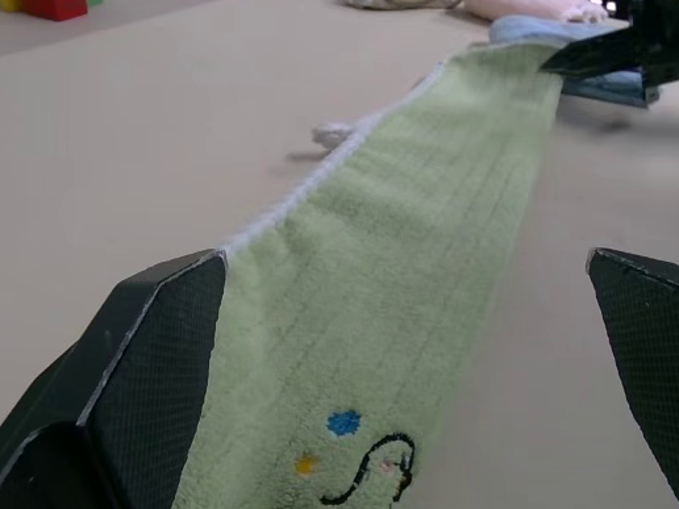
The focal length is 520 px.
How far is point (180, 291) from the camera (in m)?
0.080
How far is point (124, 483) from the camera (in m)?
0.061
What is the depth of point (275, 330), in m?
0.182
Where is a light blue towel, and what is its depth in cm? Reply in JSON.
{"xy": [620, 87], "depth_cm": 44.2}
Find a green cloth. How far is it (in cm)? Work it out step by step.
Pixel: (352, 315)
Edge pixels: (237, 246), (475, 334)
Apparent size = sqrt((475 - 237)**2 + (334 - 246)**2) = 254 px
Real size ~ 10.3 cm
Depth = focal length * real size / apparent size = 520 * 10.3 / 254 = 21.1 cm
